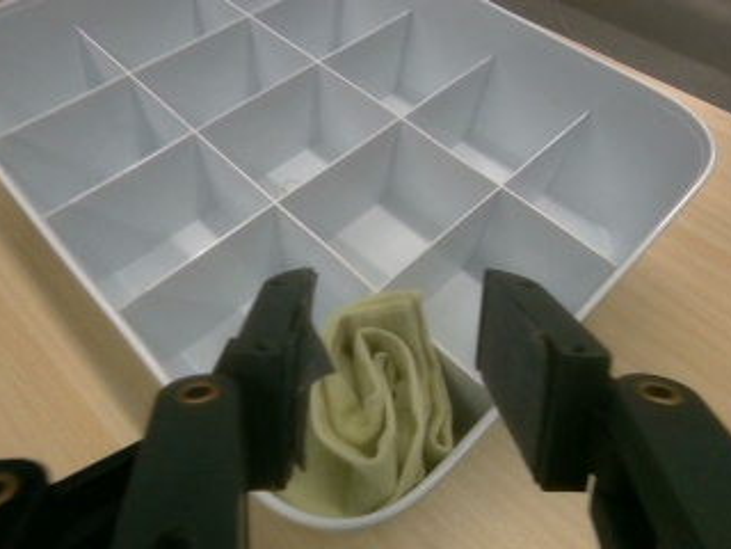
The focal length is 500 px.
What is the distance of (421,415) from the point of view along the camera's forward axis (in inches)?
6.26

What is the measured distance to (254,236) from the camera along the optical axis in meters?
0.21

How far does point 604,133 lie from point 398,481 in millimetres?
204

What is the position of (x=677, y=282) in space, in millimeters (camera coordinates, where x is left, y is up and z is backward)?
(-165, -4, -267)

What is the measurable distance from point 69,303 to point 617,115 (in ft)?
0.96

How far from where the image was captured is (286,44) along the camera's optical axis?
275mm

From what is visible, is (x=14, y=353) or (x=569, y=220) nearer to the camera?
(x=14, y=353)

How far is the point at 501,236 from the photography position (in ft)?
0.79

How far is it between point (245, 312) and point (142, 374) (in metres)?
0.06

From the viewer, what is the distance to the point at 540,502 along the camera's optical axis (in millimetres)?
208

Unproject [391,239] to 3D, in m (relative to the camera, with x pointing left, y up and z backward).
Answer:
(-0.014, 0.019, -0.272)

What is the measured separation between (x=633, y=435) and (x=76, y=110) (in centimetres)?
27.4

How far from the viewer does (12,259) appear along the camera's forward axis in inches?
10.30

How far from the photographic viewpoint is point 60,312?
246 mm

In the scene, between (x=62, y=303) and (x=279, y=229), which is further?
(x=62, y=303)

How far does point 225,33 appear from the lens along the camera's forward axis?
0.925 ft

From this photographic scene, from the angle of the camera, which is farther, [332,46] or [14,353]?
[332,46]

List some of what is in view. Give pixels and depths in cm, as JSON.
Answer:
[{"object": "folded cloth", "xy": [380, 396], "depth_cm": 16.1}]
